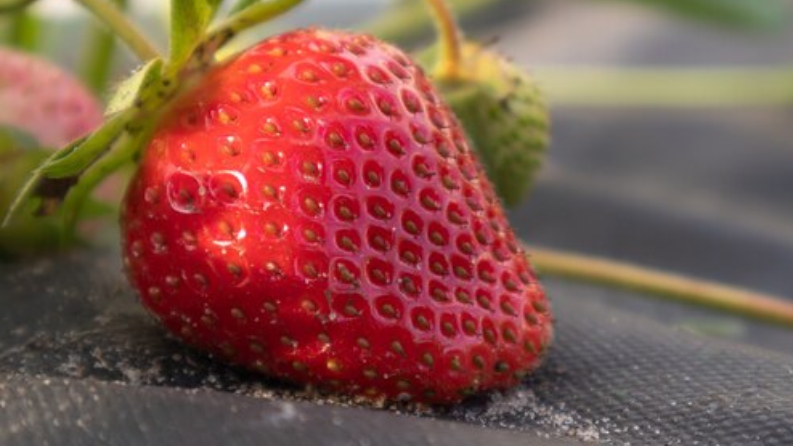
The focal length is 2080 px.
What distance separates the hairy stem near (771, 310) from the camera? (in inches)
I'd estimate 9.2 in.
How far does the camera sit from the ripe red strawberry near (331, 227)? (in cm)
Depth: 18.3 cm.
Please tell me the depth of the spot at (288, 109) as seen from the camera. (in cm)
The camera is 18.5 cm from the spot at (288, 109).
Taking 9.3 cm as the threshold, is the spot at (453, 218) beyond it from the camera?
Yes.
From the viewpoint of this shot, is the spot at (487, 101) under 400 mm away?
Yes.
